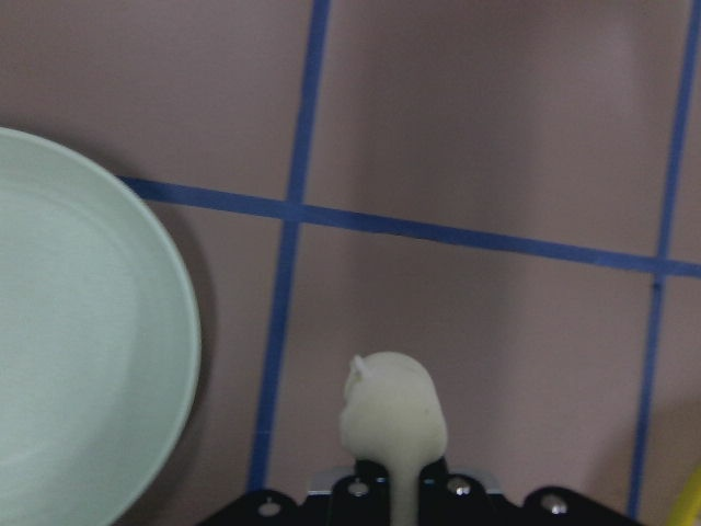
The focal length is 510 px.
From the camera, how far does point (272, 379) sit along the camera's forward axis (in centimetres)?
26.9

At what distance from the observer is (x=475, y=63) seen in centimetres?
30.1

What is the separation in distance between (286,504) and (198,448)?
0.167 meters

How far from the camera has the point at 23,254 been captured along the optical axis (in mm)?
238

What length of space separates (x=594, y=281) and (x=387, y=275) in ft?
0.448

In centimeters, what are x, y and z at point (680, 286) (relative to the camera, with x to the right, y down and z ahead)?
(21.6, 1.6, 33.5)

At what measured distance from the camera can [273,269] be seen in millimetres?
270

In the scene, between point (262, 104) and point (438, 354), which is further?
point (438, 354)

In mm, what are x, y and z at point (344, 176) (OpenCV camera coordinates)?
(-6, -47, 280)

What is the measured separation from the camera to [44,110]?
244 millimetres

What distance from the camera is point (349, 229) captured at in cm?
28.1

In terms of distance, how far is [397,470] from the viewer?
126mm

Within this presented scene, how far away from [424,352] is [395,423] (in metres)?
0.164

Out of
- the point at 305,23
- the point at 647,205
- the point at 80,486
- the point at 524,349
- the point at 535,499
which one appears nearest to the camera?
the point at 535,499

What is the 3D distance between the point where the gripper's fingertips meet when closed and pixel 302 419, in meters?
0.121

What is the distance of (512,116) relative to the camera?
1.004 ft

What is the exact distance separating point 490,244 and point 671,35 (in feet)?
0.638

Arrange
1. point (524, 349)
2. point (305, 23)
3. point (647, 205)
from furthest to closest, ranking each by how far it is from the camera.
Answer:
point (647, 205), point (524, 349), point (305, 23)

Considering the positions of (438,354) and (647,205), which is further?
(647,205)

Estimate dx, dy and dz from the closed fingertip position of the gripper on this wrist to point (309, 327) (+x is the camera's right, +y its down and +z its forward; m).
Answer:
(-0.037, -0.023, 0.114)

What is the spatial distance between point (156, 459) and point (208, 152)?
0.496 ft

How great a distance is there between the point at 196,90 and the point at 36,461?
197 mm

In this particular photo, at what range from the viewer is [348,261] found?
11.03 inches

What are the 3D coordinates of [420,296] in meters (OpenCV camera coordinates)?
(0.037, 0.020, 0.290)

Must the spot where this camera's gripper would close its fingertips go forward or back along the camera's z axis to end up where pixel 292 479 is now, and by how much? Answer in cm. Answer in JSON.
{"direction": "forward", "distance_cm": 11.0}

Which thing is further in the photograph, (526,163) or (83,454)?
(526,163)

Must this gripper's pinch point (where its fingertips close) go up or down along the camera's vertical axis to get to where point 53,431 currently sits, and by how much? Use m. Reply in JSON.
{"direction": "down", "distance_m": 0.022}
